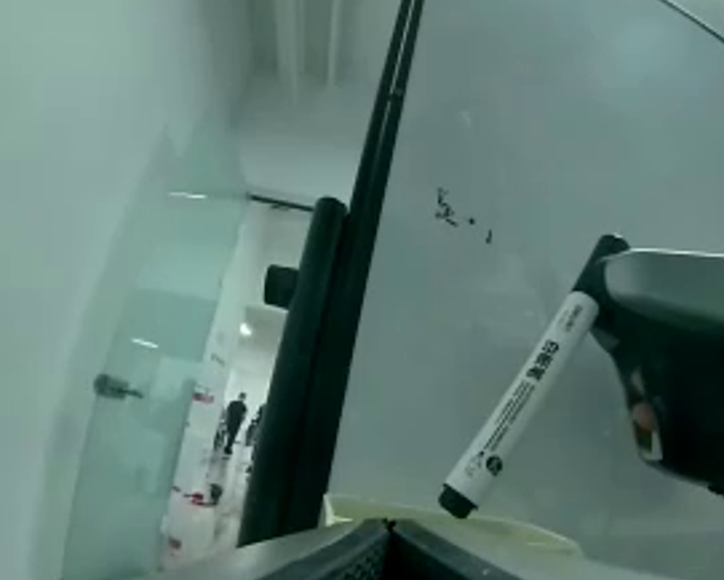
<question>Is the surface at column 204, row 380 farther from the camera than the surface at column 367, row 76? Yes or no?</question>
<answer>no</answer>
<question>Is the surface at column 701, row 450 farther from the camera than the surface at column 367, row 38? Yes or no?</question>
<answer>no</answer>
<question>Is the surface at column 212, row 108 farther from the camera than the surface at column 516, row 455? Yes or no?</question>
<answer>yes</answer>
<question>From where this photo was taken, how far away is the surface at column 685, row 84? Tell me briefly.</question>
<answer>0.42 m, roughly.</answer>
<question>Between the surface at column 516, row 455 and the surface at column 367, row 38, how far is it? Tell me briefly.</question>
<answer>I'd say 3.25 m.</answer>
